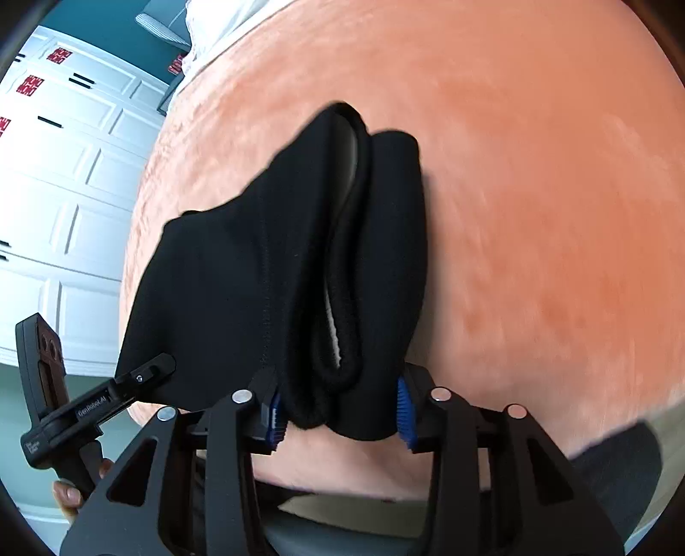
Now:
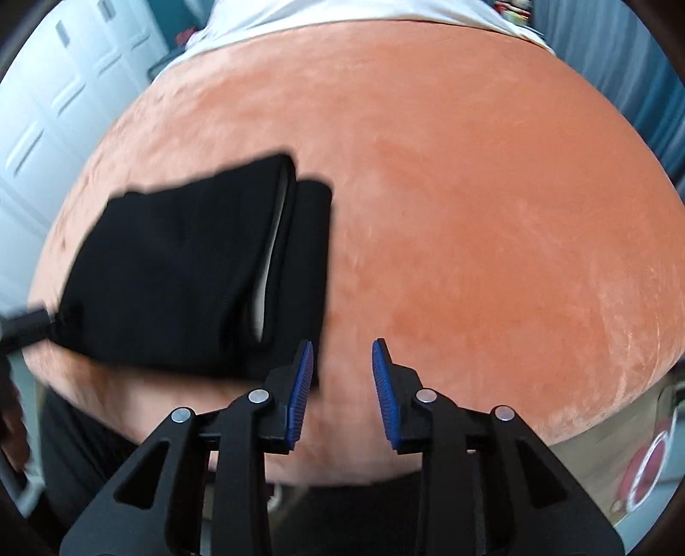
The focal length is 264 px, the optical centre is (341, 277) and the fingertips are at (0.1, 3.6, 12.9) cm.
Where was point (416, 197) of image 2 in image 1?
[514, 140]
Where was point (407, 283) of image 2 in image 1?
[546, 254]
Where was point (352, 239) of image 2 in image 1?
[465, 211]
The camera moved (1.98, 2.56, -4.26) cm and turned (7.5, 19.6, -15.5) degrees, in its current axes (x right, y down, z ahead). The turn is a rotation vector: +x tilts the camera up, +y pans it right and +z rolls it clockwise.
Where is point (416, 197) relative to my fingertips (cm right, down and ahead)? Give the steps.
Match in image 1: (514, 140)
Lens distortion: too large to triangulate
Depth by eye ≈ 22.6 cm
Right of the camera ≈ 6.8 cm
Down from the camera ≈ -7.3 cm
Offset = (right, down, depth) − fingertips = (6.8, -7.3, 22.6) − (0.1, 3.6, 12.9) = (6.7, -10.9, 9.7) cm
Between the fingers? no
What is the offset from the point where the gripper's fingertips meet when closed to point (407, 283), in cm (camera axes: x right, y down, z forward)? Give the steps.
Match in image 1: (546, 254)
Lens distortion: too large to triangulate
Depth by eye ≈ 19.2 cm
Right of the camera = (x − centre x) × depth / focal length = (407 − 341) × 19.2 / 264 = 4.8 cm
Down from the camera = (y − centre y) × depth / focal length = (283 − 277) × 19.2 / 264 = 0.4 cm
Offset = (right, down, depth) − fingertips = (4.8, 0.4, 19.2) − (0.1, 3.6, 12.9) = (4.7, -3.2, 6.3) cm
Between the fingers? no
